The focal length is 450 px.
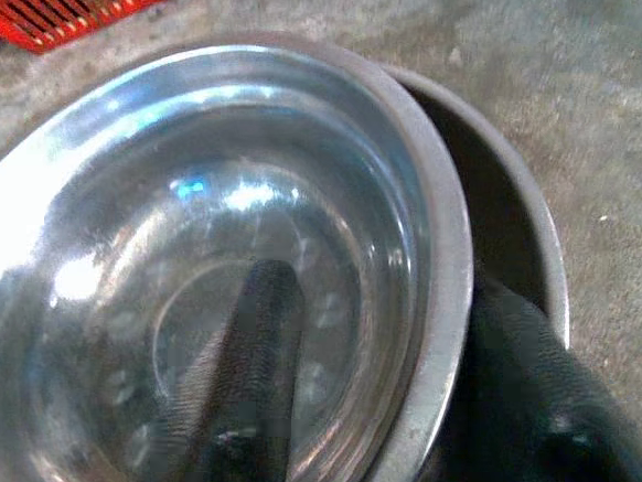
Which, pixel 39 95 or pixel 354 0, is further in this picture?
pixel 39 95

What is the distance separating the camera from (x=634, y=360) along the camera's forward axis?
0.112 meters

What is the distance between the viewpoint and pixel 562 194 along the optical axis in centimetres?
13.6

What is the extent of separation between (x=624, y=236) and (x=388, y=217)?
0.229 feet

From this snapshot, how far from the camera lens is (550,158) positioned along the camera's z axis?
0.144m

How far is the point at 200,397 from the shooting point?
0.062 meters

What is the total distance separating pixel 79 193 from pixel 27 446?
8.3 cm

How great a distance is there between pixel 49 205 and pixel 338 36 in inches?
5.82

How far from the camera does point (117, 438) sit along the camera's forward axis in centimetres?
14.2

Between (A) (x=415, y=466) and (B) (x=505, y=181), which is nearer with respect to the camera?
(A) (x=415, y=466)

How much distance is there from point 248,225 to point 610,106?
13.1 centimetres

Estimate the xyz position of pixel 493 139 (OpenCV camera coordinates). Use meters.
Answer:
(0.058, -0.034, 0.149)

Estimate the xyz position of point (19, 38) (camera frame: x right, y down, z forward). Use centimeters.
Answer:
(-21.7, -14.6, 32.4)

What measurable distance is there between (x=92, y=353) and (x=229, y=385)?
119mm

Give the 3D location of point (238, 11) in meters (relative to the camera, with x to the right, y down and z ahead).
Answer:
(-0.048, -0.135, 0.262)

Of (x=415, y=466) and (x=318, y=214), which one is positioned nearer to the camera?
(x=415, y=466)

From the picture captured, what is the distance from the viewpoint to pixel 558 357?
6.5 cm

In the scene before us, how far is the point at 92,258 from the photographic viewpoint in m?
0.167

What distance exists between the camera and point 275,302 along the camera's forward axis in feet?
0.259

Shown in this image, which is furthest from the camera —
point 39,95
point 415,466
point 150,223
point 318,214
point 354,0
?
point 39,95

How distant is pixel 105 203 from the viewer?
166 mm

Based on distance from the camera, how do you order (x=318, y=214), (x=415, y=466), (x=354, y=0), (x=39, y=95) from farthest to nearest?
(x=39, y=95)
(x=354, y=0)
(x=318, y=214)
(x=415, y=466)

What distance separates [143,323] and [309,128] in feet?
0.299
